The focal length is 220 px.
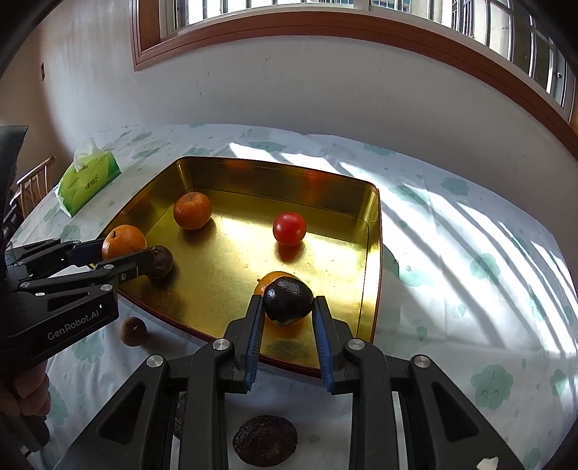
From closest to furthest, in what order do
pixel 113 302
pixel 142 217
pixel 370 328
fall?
pixel 113 302 < pixel 370 328 < pixel 142 217

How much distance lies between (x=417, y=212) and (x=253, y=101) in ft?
1.642

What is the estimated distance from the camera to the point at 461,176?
0.418m

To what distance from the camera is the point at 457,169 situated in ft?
1.353

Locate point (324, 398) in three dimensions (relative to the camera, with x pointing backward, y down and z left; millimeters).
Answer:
(-123, 104, -25)

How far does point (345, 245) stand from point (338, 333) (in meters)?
0.136

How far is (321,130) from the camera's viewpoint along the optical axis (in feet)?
1.649

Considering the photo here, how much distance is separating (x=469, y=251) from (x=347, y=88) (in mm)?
421

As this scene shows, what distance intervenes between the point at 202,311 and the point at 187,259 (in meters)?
0.060

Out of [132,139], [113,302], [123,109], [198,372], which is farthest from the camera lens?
[123,109]

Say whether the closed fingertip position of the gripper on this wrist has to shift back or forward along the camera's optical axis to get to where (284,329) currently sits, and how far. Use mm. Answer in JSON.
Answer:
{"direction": "forward", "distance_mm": 29}

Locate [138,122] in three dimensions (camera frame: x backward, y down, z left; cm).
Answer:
(-68.6, -52.4, 63.9)

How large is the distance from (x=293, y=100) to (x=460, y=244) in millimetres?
482

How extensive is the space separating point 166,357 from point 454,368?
0.234 m

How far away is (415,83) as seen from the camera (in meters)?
0.326

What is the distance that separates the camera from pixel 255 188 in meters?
0.251

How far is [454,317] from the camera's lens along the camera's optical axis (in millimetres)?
157

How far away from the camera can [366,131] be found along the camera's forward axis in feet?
1.505

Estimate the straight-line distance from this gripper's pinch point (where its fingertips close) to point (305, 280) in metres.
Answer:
0.061

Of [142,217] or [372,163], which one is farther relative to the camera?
[372,163]

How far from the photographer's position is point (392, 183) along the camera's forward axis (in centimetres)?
29.5

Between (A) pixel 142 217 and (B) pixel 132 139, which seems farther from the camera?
(B) pixel 132 139

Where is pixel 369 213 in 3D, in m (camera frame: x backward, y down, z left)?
(-0.215, -0.032, -0.083)

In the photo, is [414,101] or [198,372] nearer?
[198,372]

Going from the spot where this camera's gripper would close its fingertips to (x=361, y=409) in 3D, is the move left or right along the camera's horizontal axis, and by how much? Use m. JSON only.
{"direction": "right", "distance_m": 0.019}

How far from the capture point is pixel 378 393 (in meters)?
0.051

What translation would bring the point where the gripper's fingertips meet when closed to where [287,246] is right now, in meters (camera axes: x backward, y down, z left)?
(-0.083, -0.035, 0.001)
